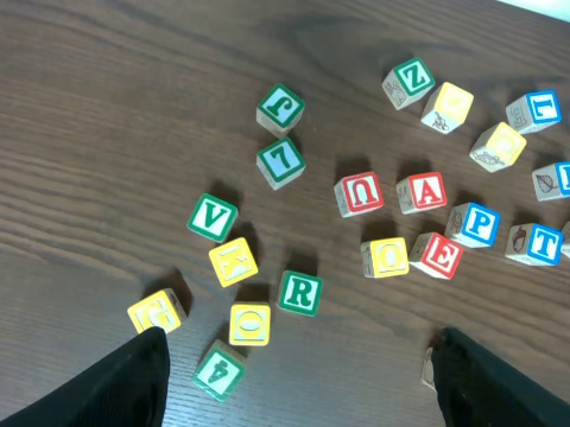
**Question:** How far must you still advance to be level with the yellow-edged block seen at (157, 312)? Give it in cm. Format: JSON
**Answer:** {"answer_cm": 15.3}

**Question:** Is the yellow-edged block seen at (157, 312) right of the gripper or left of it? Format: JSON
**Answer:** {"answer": "left"}

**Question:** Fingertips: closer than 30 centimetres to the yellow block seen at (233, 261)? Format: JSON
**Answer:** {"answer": true}

